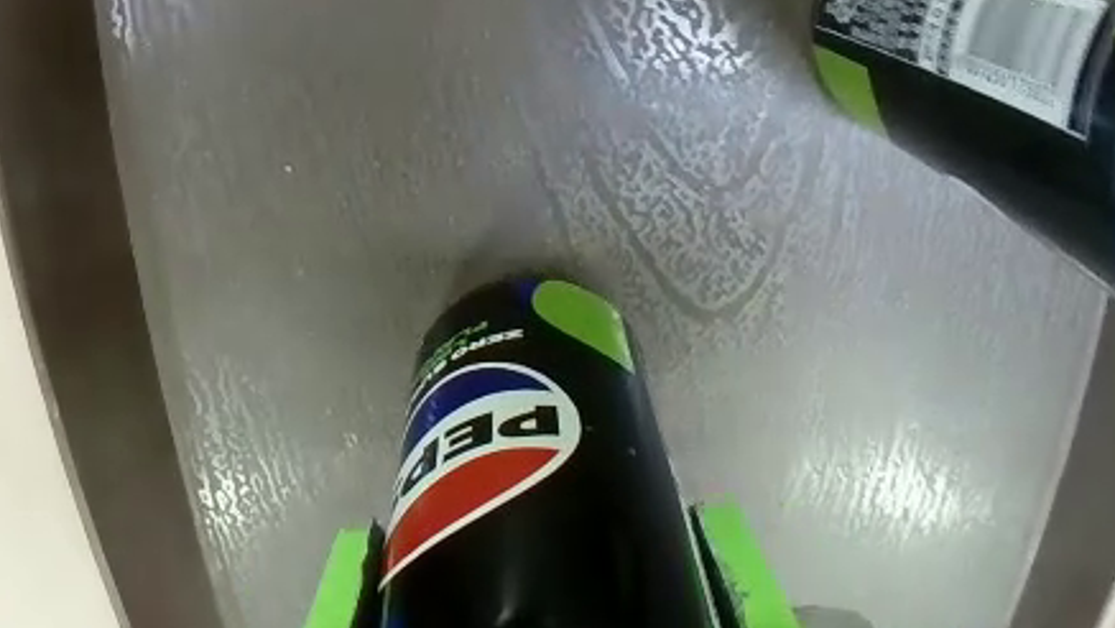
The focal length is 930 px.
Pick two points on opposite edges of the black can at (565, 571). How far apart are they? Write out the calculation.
True span ≈ 4.4 cm
Edges: (381, 578), (702, 567)
Span in the image = √((702 - 381)² + (578 - 567)²) = 321 px
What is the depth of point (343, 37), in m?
0.185
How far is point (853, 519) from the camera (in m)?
0.238
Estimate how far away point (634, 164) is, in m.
0.197
